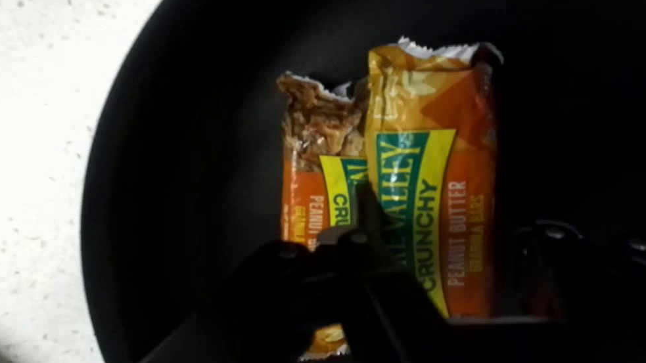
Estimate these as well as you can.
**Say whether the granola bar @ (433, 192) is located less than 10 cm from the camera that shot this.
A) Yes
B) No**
B)

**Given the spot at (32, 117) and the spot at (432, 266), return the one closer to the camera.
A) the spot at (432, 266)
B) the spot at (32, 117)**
A)

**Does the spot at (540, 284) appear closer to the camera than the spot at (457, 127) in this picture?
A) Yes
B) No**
A)

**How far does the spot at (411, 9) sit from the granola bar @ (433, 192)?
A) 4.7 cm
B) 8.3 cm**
B)

